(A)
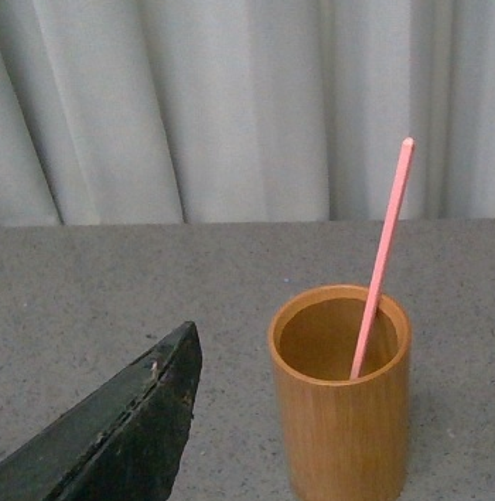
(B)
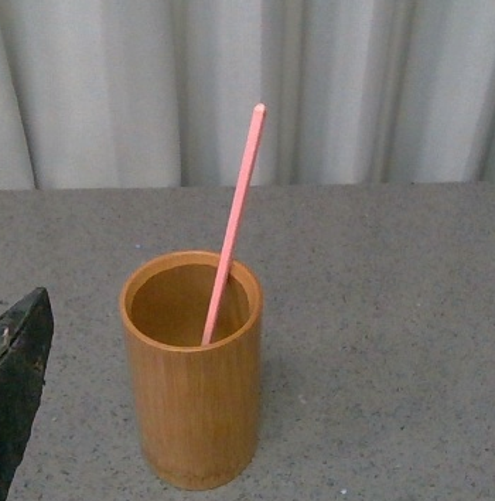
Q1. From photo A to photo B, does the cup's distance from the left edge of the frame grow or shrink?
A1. Shrink.

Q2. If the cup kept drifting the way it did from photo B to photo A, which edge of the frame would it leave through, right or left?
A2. Right.

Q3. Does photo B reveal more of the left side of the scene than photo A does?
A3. No.

